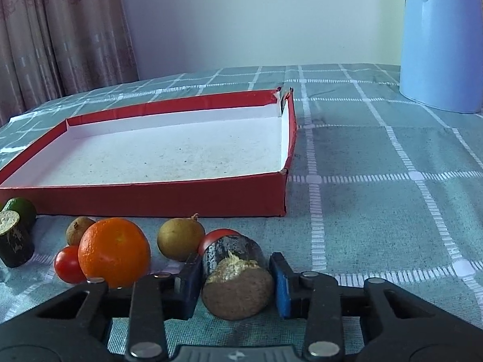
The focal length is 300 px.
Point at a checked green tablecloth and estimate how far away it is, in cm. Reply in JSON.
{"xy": [421, 202], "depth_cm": 19.9}
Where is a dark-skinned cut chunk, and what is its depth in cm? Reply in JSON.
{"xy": [237, 293], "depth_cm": 11.4}
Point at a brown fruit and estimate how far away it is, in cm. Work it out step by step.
Location: (180, 245)
Edges: (169, 259), (188, 218)
Apparent size = √((188 - 169)² + (259 - 218)²) = 45 px
True size ≈ 2.8 cm
Depth = focal length × true size / apparent size = 300 × 2.8 / 45 = 18.7 cm
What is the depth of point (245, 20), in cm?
106.6
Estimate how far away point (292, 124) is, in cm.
26.0
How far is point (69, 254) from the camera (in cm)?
17.2
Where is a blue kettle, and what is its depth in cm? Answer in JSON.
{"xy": [441, 36], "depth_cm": 31.3}
